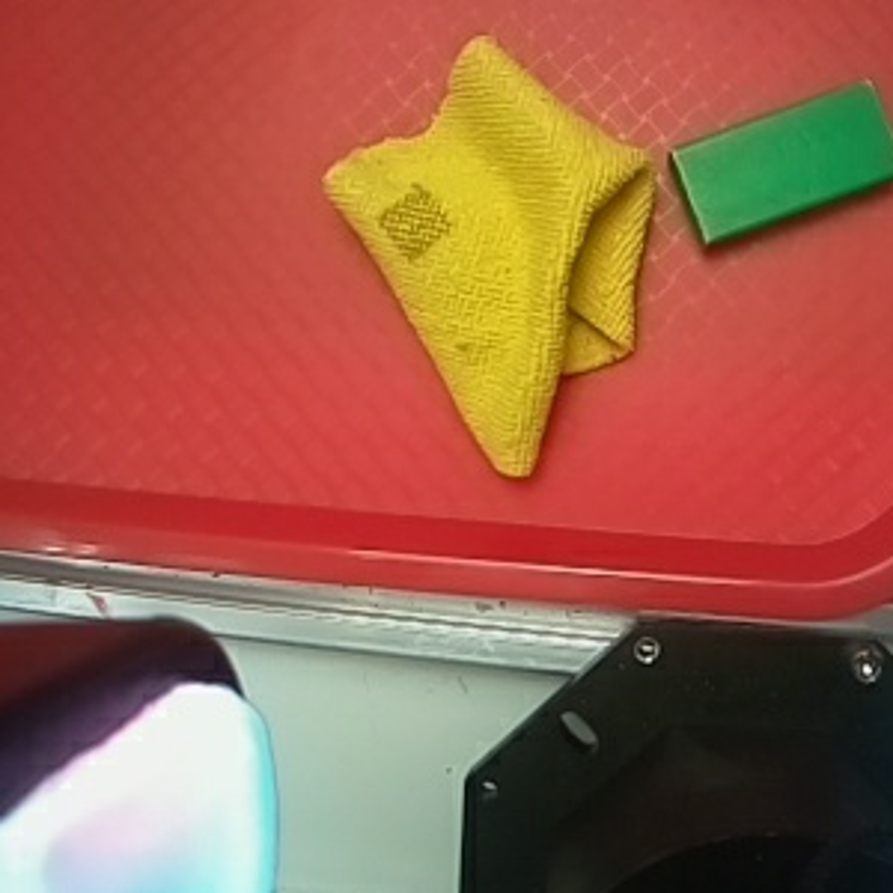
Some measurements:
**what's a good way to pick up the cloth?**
pinch a raised fold and lift

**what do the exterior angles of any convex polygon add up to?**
they always add up to 360 degrees, taking one at each corner.

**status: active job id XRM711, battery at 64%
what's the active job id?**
XRM711

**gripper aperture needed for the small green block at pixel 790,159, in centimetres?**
3.0

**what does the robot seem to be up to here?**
probably handling items on a tray

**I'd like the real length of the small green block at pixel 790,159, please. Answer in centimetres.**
6.4

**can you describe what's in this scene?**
a crumpled yellow cloth and a green rectangular block are lying on a red tray with a textured surface. below the tray's edge there's a pale surface with a metal strip, plus some dark gripper parts at the bottom of the view.

